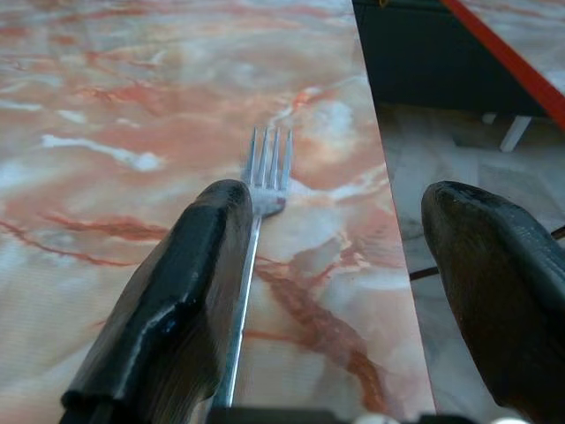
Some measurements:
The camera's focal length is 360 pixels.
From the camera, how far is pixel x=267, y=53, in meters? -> 0.312 m
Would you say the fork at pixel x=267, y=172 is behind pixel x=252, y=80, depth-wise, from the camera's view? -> no
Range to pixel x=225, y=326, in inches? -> 2.8 in
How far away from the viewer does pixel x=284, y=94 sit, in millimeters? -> 254 mm
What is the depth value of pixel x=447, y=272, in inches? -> 3.4 in
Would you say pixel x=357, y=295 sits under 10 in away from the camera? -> yes
